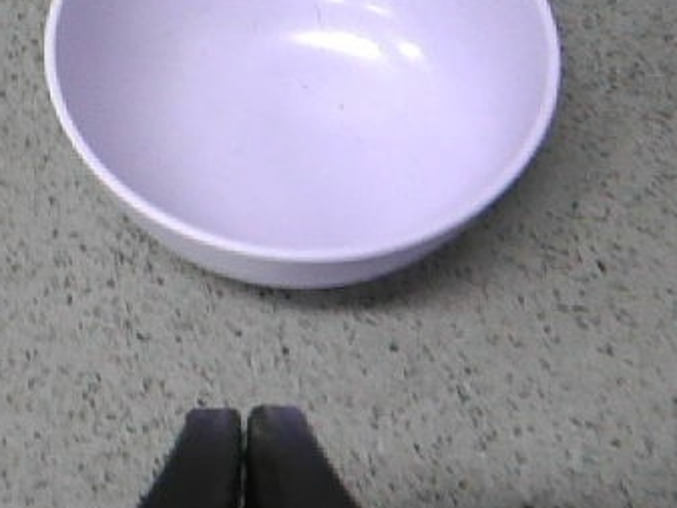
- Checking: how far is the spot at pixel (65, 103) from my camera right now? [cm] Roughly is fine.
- 24 centimetres
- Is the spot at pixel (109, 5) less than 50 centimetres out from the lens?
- yes
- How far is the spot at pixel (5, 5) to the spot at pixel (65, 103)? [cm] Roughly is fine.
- 11 centimetres
